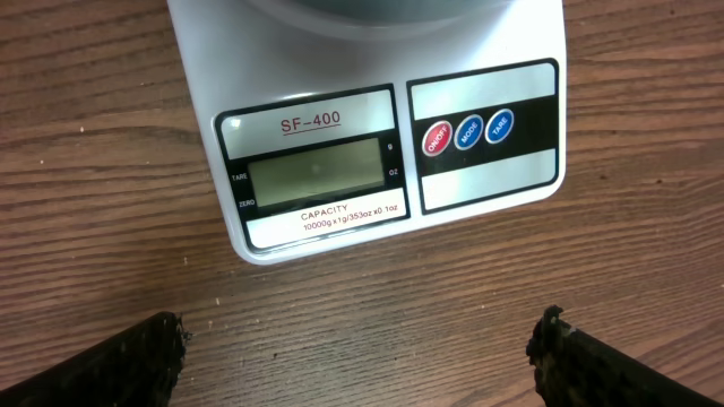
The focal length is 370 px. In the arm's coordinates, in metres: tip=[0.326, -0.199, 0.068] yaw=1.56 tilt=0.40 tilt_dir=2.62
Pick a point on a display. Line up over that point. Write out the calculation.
Display: at (315, 175)
Going straight down, the gripper lands at: (327, 259)
Error right in the image ~ -0.007 m
Error up in the image ~ 0.039 m
Image right, in the arm's axes = (cos(yaw), sin(yaw)) = (cos(1.56), sin(1.56)) = (0.011, 1.000)
Image up, in the arm's axes = (-sin(yaw), cos(yaw)) = (-1.000, 0.011)
Move = error right * image right + error up * image up = -0.007 * (0.011, 1.000) + 0.039 * (-1.000, 0.011) = (-0.039, -0.007) m
New position = tip + move = (0.326, -0.199) + (-0.039, -0.007) = (0.287, -0.206) m
Length of the move = sqrt((-0.039)**2 + (-0.007)**2) = 0.040 m
Lined up to begin with (within 0.02 m)? 0.040 >= 0.02, so no
